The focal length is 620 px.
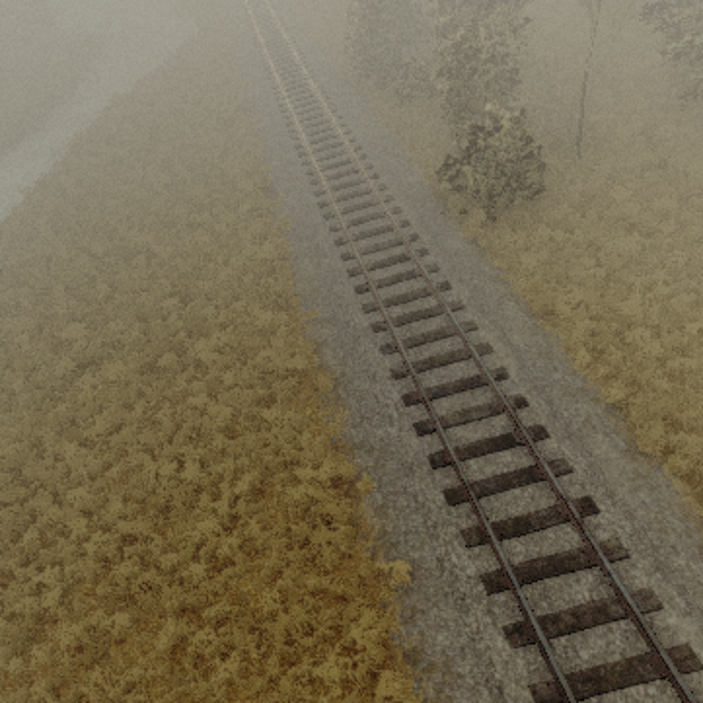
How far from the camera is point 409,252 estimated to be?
19.6m

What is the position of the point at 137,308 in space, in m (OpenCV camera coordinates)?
(-7.37, -1.42, 20.89)

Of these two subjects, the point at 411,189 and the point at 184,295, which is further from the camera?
the point at 411,189

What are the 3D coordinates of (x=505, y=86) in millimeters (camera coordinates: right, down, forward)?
(5551, -9695, 24875)

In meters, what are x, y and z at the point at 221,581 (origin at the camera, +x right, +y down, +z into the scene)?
(-2.71, 4.75, 12.26)

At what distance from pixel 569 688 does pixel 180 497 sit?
346 inches

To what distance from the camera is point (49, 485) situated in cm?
1506

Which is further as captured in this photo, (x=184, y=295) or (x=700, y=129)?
(x=700, y=129)

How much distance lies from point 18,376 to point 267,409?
8.76 m

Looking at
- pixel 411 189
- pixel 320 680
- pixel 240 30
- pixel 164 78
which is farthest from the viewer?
pixel 240 30

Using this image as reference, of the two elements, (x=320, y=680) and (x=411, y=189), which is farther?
(x=411, y=189)

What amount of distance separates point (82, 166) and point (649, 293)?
2800 centimetres

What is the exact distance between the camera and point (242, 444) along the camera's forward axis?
15100 mm

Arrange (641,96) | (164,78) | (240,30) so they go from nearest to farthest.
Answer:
(641,96) → (164,78) → (240,30)

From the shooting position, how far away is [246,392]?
52.9 ft

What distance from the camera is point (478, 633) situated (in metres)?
10.3

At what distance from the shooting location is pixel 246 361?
58.7ft

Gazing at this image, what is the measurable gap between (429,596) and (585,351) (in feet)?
23.1

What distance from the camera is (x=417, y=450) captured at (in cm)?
1353

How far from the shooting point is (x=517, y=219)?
20.8m
